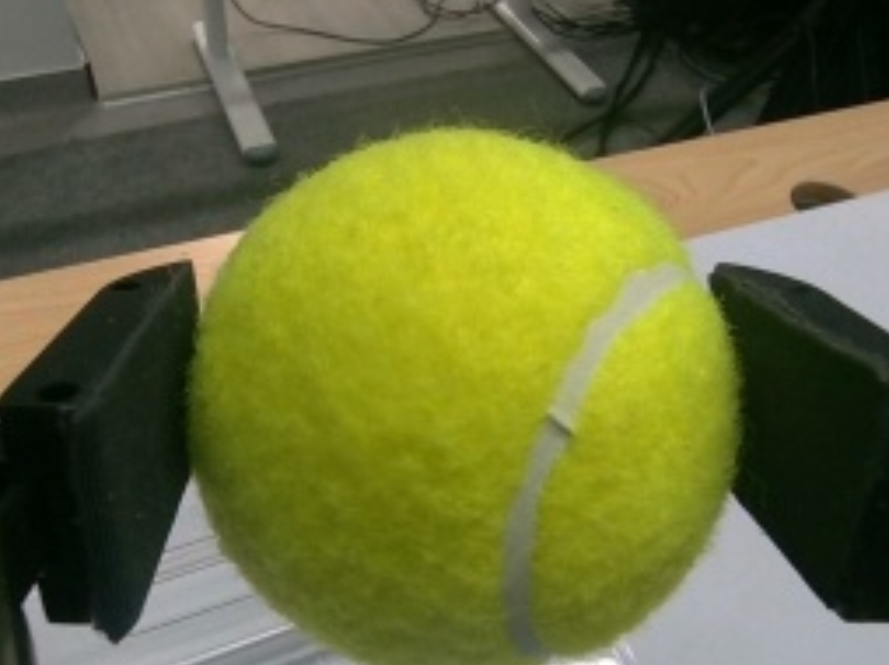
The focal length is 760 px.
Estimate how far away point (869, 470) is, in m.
0.078
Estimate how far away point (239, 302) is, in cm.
9.1
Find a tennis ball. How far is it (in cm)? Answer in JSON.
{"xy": [467, 372], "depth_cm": 7.7}
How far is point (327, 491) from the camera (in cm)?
8.2
